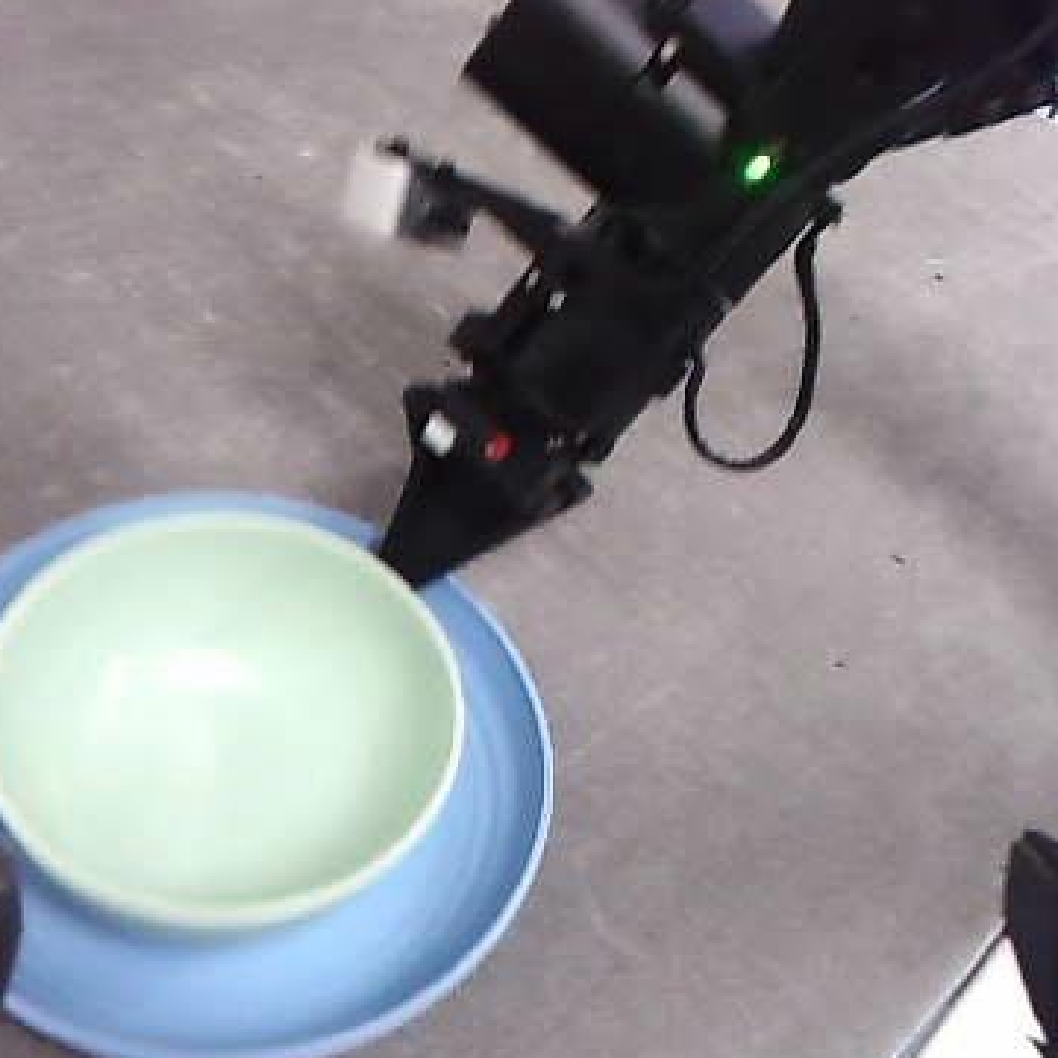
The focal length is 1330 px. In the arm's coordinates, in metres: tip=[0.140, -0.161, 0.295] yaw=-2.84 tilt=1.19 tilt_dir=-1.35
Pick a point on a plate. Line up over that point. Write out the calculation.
Plate: at (436, 880)
Spot straight below the gripper: below the image
Offset right in the image ≈ 0.024 m
Offset up in the image ≈ 0.169 m
Image right, in the arm's axes = (cos(yaw), sin(yaw)) = (cos(-2.84), sin(-2.84)) = (-0.955, -0.297)
Image up, in the arm's axes = (-sin(yaw), cos(yaw)) = (0.297, -0.955)
Move = offset right × image right + offset up × image up = 0.024 × (-0.955, -0.297) + 0.169 × (0.297, -0.955) = (0.027, -0.169) m
Goal = tip + move = (0.140, -0.161) + (0.027, -0.169) = (0.167, -0.330) m
Distance to move = √(0.027² + (-0.169)²) = 0.171 m
Already lined up (within 0.02 m)? 0.171 ≥ 0.02, so no
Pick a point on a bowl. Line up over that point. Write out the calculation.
Bowl: at (218, 706)
Spot straight below the gripper: below the image
Offset right in the image ≈ -0.052 m
Offset up in the image ≈ 0.218 m
Image right, in the arm's axes = (cos(yaw), sin(yaw)) = (cos(-2.84), sin(-2.84)) = (-0.955, -0.297)
Image up, in the arm's axes = (-sin(yaw), cos(yaw)) = (0.297, -0.955)
Move = offset right × image right + offset up × image up = -0.052 × (-0.955, -0.297) + 0.218 × (0.297, -0.955) = (0.114, -0.193) m
Goal = tip + move = (0.140, -0.161) + (0.114, -0.193) = (0.254, -0.354) m
Distance to move = √(0.114² + (-0.193)²) = 0.224 m
Already lined up (within 0.02 m)? 0.224 ≥ 0.02, so no
